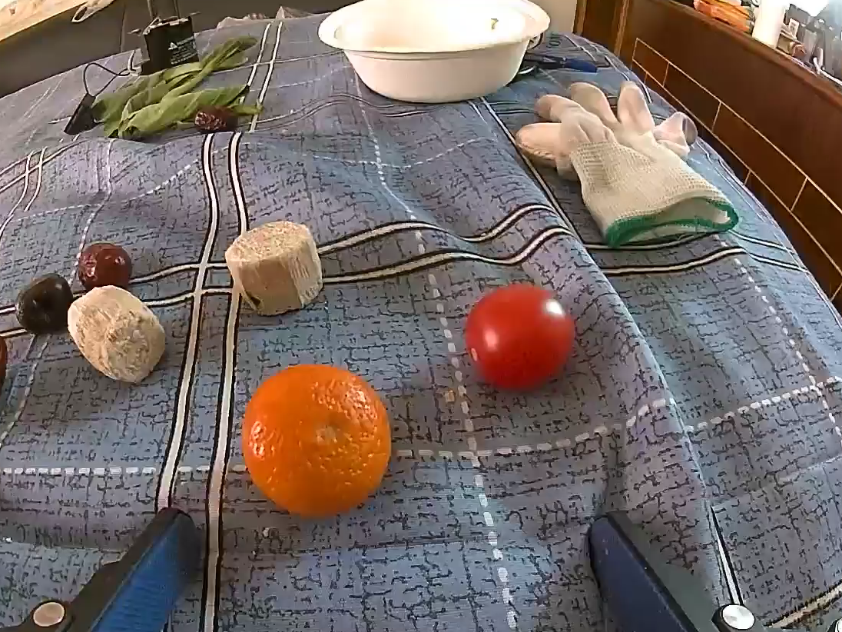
Edge to edge, how wide is the red tomato near 520,334 in cm?
2.9 centimeters
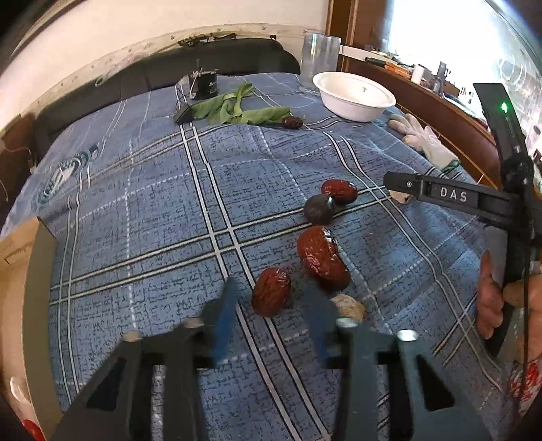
Edge to edge, how wide is the wrinkled red date near 317,245 in cm?
2.2 centimeters
